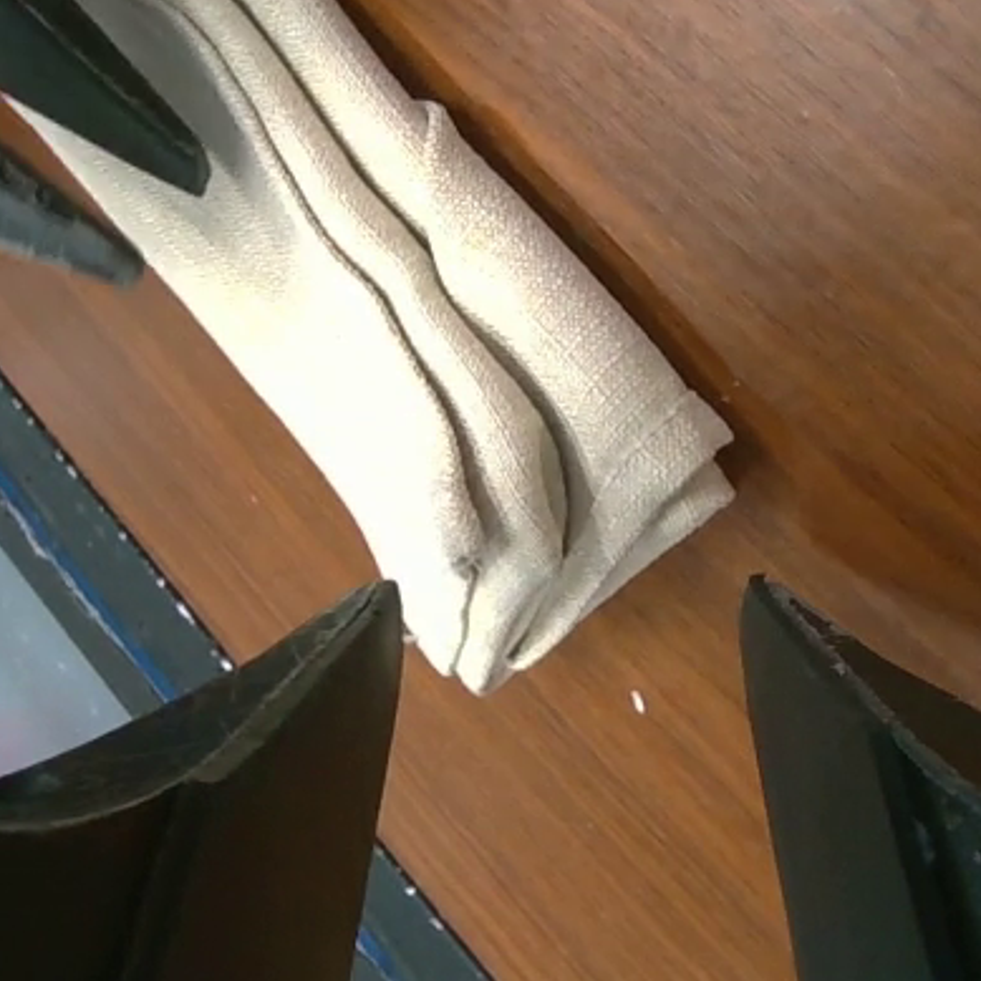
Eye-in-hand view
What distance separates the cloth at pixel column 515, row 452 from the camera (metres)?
0.159
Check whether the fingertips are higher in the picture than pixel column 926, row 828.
yes
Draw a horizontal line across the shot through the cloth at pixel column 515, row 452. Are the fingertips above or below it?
below
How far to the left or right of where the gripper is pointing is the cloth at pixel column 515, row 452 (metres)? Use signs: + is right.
-0.008
